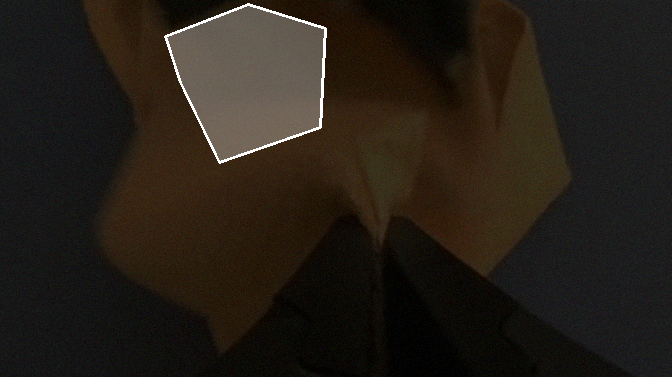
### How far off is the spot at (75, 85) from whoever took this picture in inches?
Around 11.3 in

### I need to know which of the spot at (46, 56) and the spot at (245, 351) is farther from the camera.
The spot at (46, 56)

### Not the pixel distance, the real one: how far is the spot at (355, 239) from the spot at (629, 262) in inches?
Around 12.1 in

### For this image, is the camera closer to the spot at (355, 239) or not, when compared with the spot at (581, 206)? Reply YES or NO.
YES

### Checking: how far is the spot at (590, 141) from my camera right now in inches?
Around 15.3 in

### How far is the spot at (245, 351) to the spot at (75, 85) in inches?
Around 10.0 in

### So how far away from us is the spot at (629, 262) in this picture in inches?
Around 14.1 in

